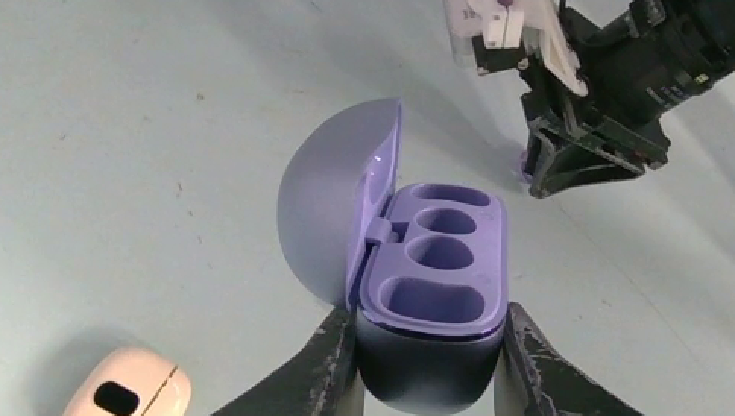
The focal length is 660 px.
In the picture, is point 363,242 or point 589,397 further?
point 363,242

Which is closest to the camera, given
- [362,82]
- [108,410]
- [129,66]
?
[108,410]

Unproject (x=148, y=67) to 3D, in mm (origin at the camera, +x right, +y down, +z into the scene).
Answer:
(-122, -79, 388)

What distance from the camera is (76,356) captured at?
324mm

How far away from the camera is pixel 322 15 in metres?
0.442

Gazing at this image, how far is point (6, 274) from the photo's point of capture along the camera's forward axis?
12.90 inches

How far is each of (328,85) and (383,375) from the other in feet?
1.126

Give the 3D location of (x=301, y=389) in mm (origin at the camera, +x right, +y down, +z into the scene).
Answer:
(-9, 25, 91)

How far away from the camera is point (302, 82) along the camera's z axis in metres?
0.418

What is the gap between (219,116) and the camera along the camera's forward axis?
1.286 ft

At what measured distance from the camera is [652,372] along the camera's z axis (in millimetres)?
433

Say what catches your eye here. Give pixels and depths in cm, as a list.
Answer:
- purple charging case (430, 249): 12.8 cm

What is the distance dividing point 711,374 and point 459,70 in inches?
11.41

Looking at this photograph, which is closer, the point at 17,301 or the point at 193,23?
the point at 17,301

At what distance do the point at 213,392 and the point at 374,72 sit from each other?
0.740ft

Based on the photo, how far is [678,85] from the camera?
1.044 feet

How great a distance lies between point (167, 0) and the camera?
407mm

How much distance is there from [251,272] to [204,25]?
0.508ft
